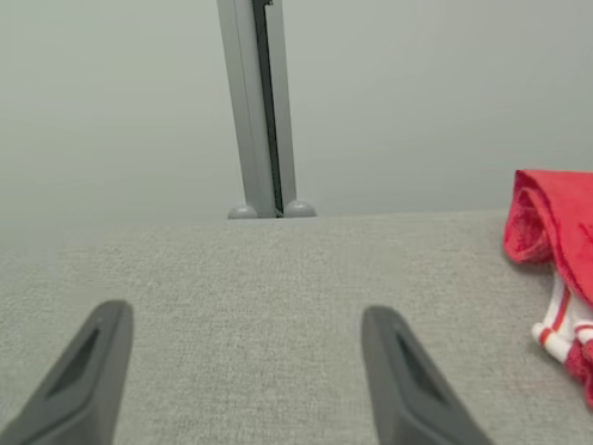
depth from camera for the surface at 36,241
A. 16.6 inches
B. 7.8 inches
A
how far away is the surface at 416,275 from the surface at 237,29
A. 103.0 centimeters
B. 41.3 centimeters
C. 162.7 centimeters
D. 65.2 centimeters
B
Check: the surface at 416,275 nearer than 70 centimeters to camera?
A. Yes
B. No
A
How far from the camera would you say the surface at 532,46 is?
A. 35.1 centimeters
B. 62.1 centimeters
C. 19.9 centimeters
B
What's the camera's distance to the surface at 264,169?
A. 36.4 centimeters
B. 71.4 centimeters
B
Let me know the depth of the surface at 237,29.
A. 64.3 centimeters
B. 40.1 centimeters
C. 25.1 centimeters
A
